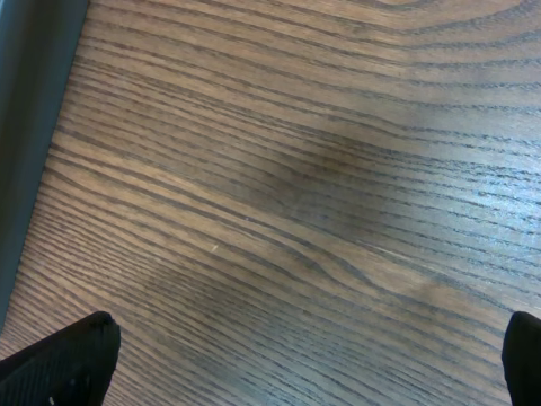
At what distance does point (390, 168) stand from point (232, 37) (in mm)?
95

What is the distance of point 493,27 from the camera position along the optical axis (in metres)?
0.134

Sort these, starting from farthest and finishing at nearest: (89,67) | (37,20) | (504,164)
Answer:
(89,67)
(37,20)
(504,164)

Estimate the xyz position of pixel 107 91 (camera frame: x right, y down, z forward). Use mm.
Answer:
(-82, -56, 193)

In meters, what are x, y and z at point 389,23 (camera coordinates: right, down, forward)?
(0.050, -0.075, 0.148)

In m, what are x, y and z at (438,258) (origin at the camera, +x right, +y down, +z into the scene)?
(0.066, 0.022, 0.137)

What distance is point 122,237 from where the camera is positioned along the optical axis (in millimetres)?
186

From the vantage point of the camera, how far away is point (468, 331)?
5.22 inches

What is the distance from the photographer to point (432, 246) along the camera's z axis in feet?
0.454

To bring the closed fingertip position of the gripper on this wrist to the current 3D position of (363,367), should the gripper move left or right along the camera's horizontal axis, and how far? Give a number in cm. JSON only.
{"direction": "right", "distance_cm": 3.0}

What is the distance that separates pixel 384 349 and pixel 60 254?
0.167m

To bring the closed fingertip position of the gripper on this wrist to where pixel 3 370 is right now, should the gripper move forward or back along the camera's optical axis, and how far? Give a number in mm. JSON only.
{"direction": "back", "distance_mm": 27}

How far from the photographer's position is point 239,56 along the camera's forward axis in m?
0.170

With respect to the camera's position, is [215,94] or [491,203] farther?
[215,94]

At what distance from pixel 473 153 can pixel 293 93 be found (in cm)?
7.9

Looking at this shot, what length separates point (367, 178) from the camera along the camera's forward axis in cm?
14.8

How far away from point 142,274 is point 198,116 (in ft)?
0.262

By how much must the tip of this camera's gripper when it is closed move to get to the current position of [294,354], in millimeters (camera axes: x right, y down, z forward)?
(3, 30, 60)

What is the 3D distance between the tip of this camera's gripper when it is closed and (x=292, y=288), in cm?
6.2

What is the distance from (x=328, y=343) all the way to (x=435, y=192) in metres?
0.076

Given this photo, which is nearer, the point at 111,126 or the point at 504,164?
the point at 504,164

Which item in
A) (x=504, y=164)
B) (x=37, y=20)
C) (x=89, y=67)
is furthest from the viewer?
(x=89, y=67)

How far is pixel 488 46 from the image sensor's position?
0.135m

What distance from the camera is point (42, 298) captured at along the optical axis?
7.92 inches

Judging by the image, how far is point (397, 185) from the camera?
0.144 metres

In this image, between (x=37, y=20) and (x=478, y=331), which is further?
(x=37, y=20)

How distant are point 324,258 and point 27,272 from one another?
0.526 feet
